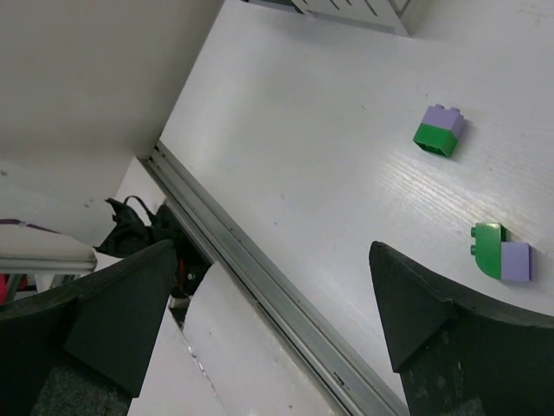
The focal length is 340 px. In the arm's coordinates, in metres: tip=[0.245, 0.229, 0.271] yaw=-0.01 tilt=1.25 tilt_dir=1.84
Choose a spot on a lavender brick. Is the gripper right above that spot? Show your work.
Lavender brick: pixel (516, 253)
Going straight down, the gripper lands at: (440, 279)
Gap right in the picture ~ 0.070 m
Gap up in the picture ~ 0.016 m
Picture right, in the arm's axes = (cos(yaw), sin(yaw)) = (cos(-0.01), sin(-0.01)) = (1.000, -0.010)
Picture up, in the arm's axes = (-sin(yaw), cos(yaw)) = (0.010, 1.000)
Move = gap right * picture right + gap up * picture up = 0.070 * (1.000, -0.010) + 0.016 * (0.010, 1.000) = (0.070, 0.015) m
New position = tip + move = (0.245, 0.229) + (0.070, 0.015) = (0.315, 0.244) m
Length of the move = sqrt(0.070**2 + 0.015**2) = 0.072 m
Lined up (within 0.02 m)? 0.072 >= 0.02, so no
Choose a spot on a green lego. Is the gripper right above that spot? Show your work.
Green lego: pixel (434, 139)
Going straight down, the gripper lands at: (440, 279)
Gap right in the picture ~ 0.020 m
Gap up in the picture ~ 0.131 m
Picture right, in the arm's axes = (cos(yaw), sin(yaw)) = (cos(-0.01), sin(-0.01)) = (1.000, -0.010)
Picture up, in the arm's axes = (-sin(yaw), cos(yaw)) = (0.010, 1.000)
Move = gap right * picture right + gap up * picture up = 0.020 * (1.000, -0.010) + 0.131 * (0.010, 1.000) = (0.021, 0.131) m
New position = tip + move = (0.245, 0.229) + (0.021, 0.131) = (0.266, 0.360) m
Length of the move = sqrt(0.021**2 + 0.131**2) = 0.133 m
Lined up (within 0.02 m)? 0.133 >= 0.02, so no
